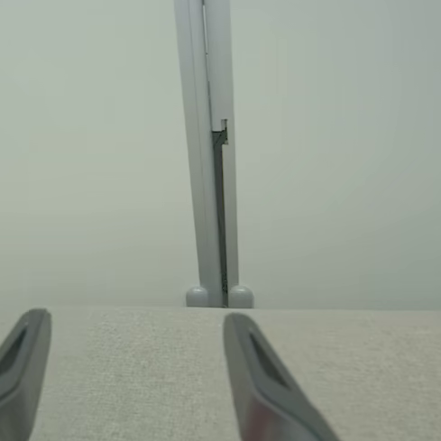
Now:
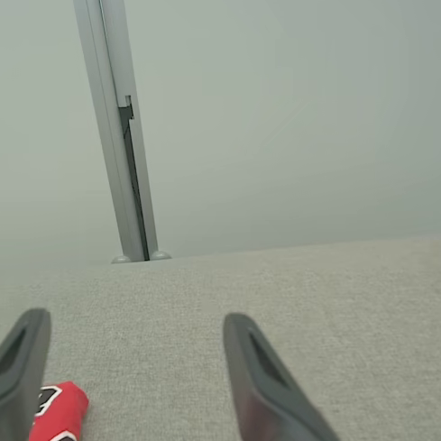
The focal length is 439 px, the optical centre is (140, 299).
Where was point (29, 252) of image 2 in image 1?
[101, 273]
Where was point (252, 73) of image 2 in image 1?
[368, 102]
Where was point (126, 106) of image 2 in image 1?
[221, 131]
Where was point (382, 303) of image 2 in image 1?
out of view
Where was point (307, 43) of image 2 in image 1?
[437, 72]
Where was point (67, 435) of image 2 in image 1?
out of view
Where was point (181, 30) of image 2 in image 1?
[292, 52]
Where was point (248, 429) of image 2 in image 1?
on the gripper
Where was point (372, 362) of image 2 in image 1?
out of view
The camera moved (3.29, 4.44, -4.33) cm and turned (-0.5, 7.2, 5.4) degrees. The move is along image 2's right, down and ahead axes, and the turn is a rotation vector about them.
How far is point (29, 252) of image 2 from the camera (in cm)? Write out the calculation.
Same point in image 1: (101, 273)
Lens distortion: small
Without the rotation = (101, 273) rotated by (0.5, -7.2, -5.4) degrees = (42, 275)
Disparity in y = 275 - 252 = 23 px
Pixels from centre = 275 - 299 = -24 px
Depth = (focal length × move down - pixels from centre × move ahead) / disparity = (439 × 4.44 - (-24) × (-4.33)) / 23 = (1949.16 - 103.92) / 23 = 1845.24 / 23 = 80.2 cm
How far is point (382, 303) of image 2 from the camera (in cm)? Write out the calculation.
Same point in image 1: out of view, so can't triangulate
Depth by eye ≈ 32.4 cm
